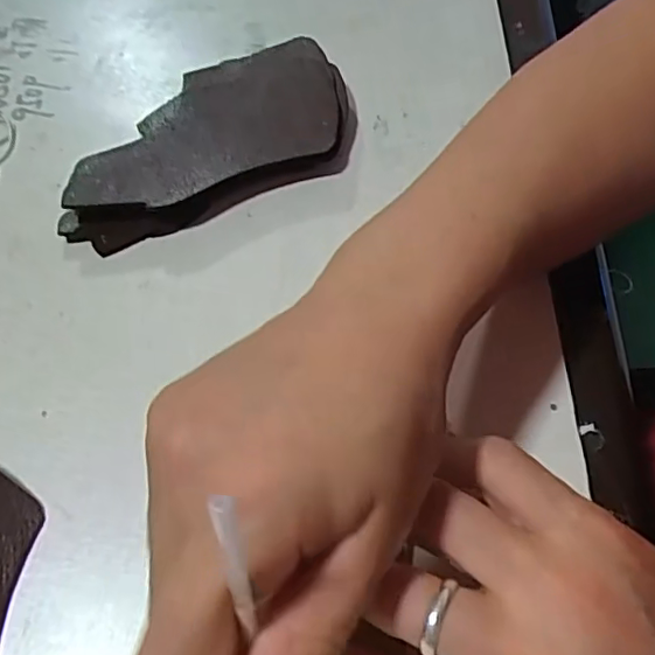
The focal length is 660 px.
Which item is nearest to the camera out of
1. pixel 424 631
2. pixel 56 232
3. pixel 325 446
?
pixel 325 446

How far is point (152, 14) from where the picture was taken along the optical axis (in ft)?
1.42

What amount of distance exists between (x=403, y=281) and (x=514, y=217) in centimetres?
4.8

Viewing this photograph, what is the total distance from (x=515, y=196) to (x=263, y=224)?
0.14 metres

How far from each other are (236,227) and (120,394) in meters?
0.10

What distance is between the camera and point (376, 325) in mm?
184

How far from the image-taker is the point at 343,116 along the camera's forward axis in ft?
1.13

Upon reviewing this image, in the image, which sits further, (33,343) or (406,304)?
(33,343)

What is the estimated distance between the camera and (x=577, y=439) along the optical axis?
26.1 cm

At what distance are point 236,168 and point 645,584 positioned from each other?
0.808 ft

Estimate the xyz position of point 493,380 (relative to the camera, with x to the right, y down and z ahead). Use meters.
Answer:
(0.069, 0.022, 0.274)

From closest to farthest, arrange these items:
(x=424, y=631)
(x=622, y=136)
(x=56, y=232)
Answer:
(x=424, y=631), (x=622, y=136), (x=56, y=232)

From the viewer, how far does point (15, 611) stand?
229mm

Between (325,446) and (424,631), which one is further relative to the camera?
(424,631)

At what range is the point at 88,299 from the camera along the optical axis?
0.995ft

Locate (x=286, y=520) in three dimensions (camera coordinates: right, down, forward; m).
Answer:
(-0.009, 0.043, 0.147)

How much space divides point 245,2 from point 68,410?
30.6 centimetres

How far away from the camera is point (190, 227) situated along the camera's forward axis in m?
0.33

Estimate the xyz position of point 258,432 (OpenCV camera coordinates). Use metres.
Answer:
(-0.016, 0.025, 0.156)

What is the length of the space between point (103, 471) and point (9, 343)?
78 millimetres

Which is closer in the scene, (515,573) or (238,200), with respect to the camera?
(515,573)

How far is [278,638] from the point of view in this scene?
0.15m

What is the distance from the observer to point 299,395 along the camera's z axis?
0.537 ft
